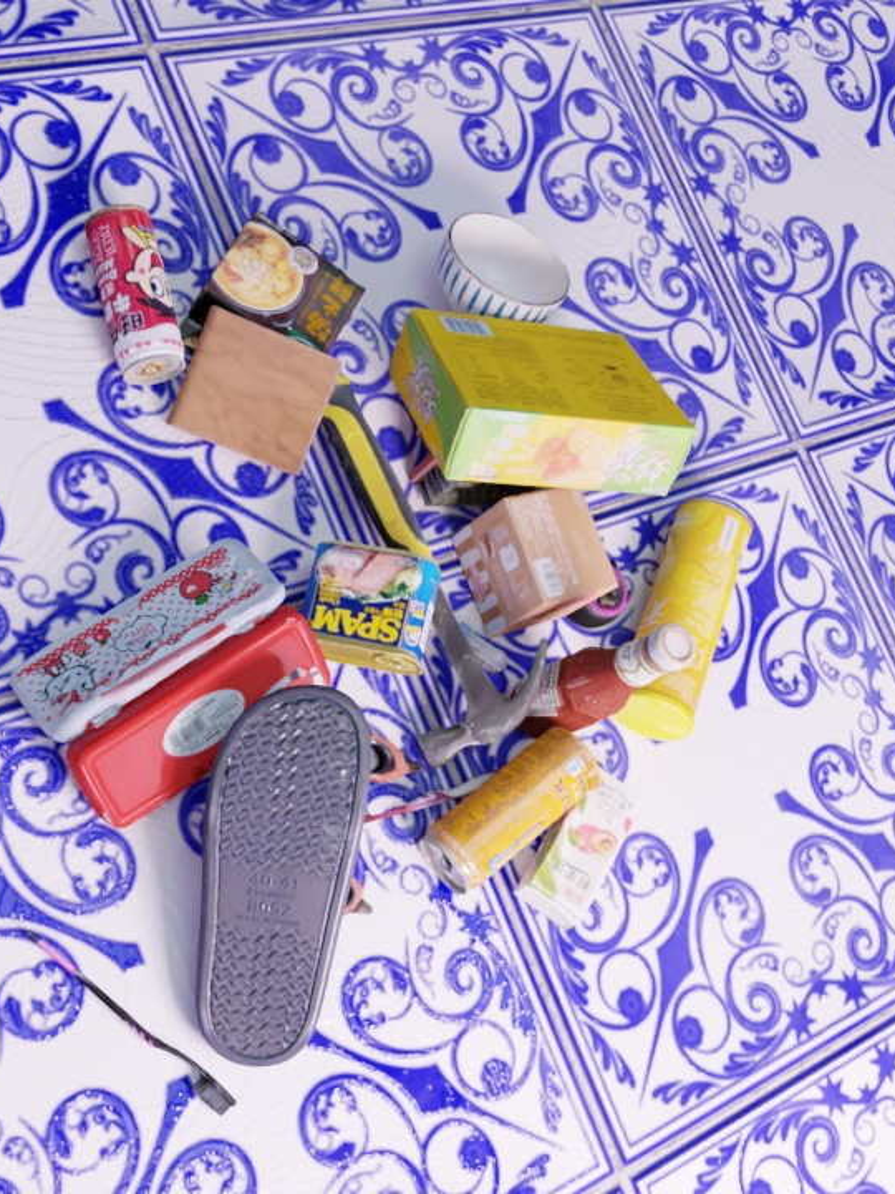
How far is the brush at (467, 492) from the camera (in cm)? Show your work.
Edges: (420, 458), (530, 491)
Actual size across the view ≈ 9.7 cm
Size in the image = √((530 - 420)² + (491 - 458)²) = 115 px
Focal length ≈ 1520 px
Depth = focal length × actual size / size in the image = 1520 × 9.7 / 115 = 128.2 cm
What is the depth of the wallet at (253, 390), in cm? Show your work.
Edges: (188, 366), (321, 421)
Actual size across the view ≈ 11.3 cm
Size in the image = √((321 - 188)² + (421 - 366)²) = 144 px
Depth = focal length × actual size / size in the image = 1520 × 11.3 / 144 = 119.3 cm
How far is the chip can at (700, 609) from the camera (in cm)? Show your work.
Edges: (717, 498), (645, 737)
Actual size across the view ≈ 21.5 cm
Size in the image = √((717 - 645)² + (737 - 498)²) = 250 px
Depth = focal length × actual size / size in the image = 1520 × 21.5 / 250 = 130.7 cm
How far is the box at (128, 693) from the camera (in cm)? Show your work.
Edges: (67, 764), (299, 611)
Actual size across the view ≈ 19.9 cm
Size in the image = √((299 - 67)² + (764 - 611)²) = 278 px
Depth = focal length × actual size / size in the image = 1520 × 19.9 / 278 = 108.8 cm
